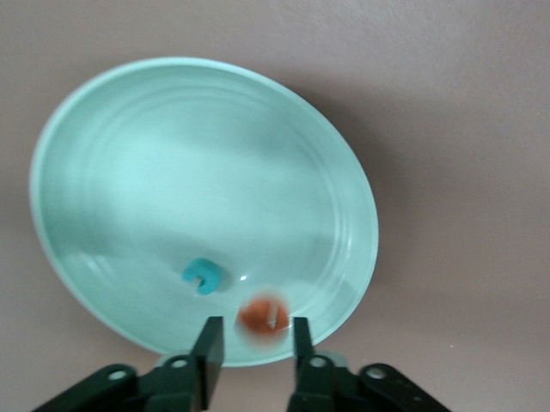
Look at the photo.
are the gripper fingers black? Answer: yes, they're black.
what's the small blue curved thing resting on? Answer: the plate
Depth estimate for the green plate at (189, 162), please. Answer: Estimated at 19.5 cm.
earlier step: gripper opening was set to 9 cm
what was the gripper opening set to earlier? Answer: it was set to 9 cm.
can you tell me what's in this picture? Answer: a mint green plate on a plain beige-grey surface holds a small blue curved object and a blurry orange-brown one, with two black gripper fingers at the bottom.
